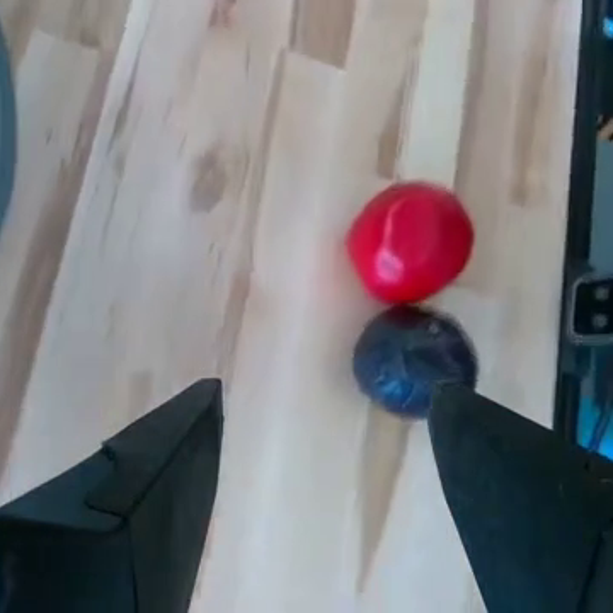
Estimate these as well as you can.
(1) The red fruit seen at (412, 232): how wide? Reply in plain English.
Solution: The real width of the red fruit seen at (412, 232) is roughly 6.5 cm.
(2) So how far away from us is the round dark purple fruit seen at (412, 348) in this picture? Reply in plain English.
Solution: The estimated depth of the round dark purple fruit seen at (412, 348) from the camera is 28.0 cm.
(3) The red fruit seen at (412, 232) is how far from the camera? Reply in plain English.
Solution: The depth at the red fruit seen at (412, 232) is 28.3 cm.
